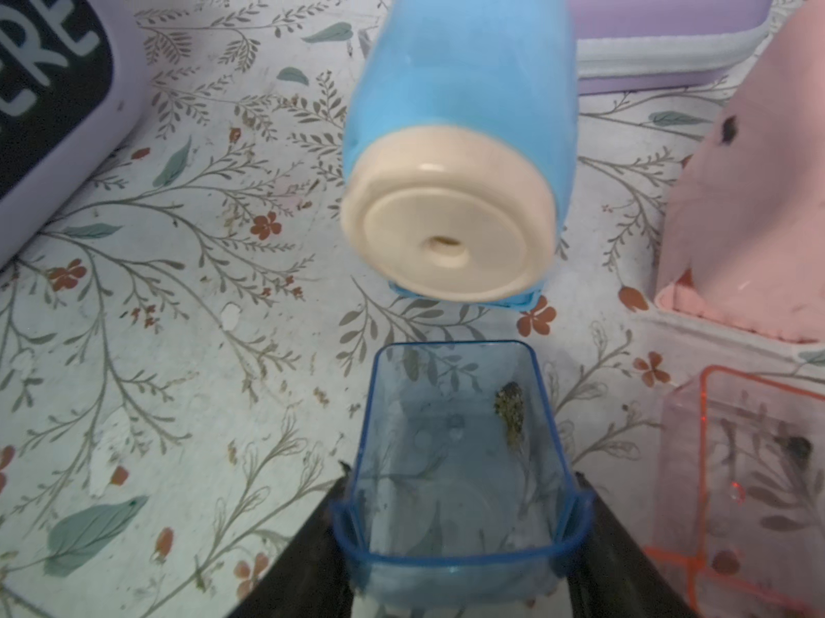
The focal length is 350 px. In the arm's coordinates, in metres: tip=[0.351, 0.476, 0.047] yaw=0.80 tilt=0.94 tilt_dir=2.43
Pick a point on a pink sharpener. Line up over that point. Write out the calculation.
Pink sharpener: at (806, 187)
Where the gripper would land: (468, 499)
Offset right in the picture ≈ 0.074 m
Offset up in the picture ≈ 0.053 m
Picture right, in the arm's axes = (cos(yaw), sin(yaw)) = (cos(0.80), sin(0.80)) = (0.697, 0.717)
Picture up, in the arm's axes = (-sin(yaw), cos(yaw)) = (-0.717, 0.697)
Move = offset right × picture right + offset up × picture up = 0.074 × (0.697, 0.717) + 0.053 × (-0.717, 0.697) = (0.014, 0.090) m
New position = tip + move = (0.351, 0.476) + (0.014, 0.090) = (0.365, 0.566) m
Distance to move = √(0.014² + 0.090²) = 0.091 m
Lined up before moving (within 0.02 m)? 0.091 ≥ 0.02, so no
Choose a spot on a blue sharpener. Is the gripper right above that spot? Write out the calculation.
Blue sharpener: at (456, 155)
Where the gripper would land: (468, 499)
Offset right in the picture ≈ 0.004 m
Offset up in the picture ≈ 0.053 m
Picture right, in the arm's axes = (cos(yaw), sin(yaw)) = (cos(0.80), sin(0.80)) = (0.697, 0.717)
Picture up, in the arm's axes = (-sin(yaw), cos(yaw)) = (-0.717, 0.697)
Move = offset right × picture right + offset up × picture up = 0.004 × (0.697, 0.717) + 0.053 × (-0.717, 0.697) = (-0.035, 0.040) m
New position = tip + move = (0.351, 0.476) + (-0.035, 0.040) = (0.316, 0.516) m
Distance to move = √((-0.035)² + 0.040²) = 0.053 m
Lined up (within 0.02 m)? 0.053 ≥ 0.02, so no
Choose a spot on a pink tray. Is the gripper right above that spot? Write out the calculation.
Pink tray: at (791, 482)
Where the gripper would land: (468, 499)
Offset right in the picture ≈ 0.104 m
Offset up in the picture ≈ 0.005 m
Picture right, in the arm's axes = (cos(yaw), sin(yaw)) = (cos(0.80), sin(0.80)) = (0.697, 0.717)
Picture up, in the arm's axes = (-sin(yaw), cos(yaw)) = (-0.717, 0.697)
Move = offset right × picture right + offset up × picture up = 0.104 × (0.697, 0.717) + 0.005 × (-0.717, 0.697) = (0.069, 0.078) m
New position = tip + move = (0.351, 0.476) + (0.069, 0.078) = (0.420, 0.554) m
Distance to move = √(0.069² + 0.078²) = 0.104 m
Lined up (within 0.02 m)? 0.104 ≥ 0.02, so no
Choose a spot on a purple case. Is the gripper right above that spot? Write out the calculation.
Purple case: at (667, 53)
Where the gripper would land: (468, 499)
Offset right in the picture ≈ 0.094 m
Offset up in the picture ≈ 0.171 m
Picture right, in the arm's axes = (cos(yaw), sin(yaw)) = (cos(0.80), sin(0.80)) = (0.697, 0.717)
Picture up, in the arm's axes = (-sin(yaw), cos(yaw)) = (-0.717, 0.697)
Move = offset right × picture right + offset up × picture up = 0.094 × (0.697, 0.717) + 0.171 × (-0.717, 0.697) = (-0.057, 0.187) m
New position = tip + move = (0.351, 0.476) + (-0.057, 0.187) = (0.294, 0.663) m
Distance to move = √((-0.057)² + 0.187²) = 0.195 m
Lined up (within 0.02 m)? 0.195 ≥ 0.02, so no
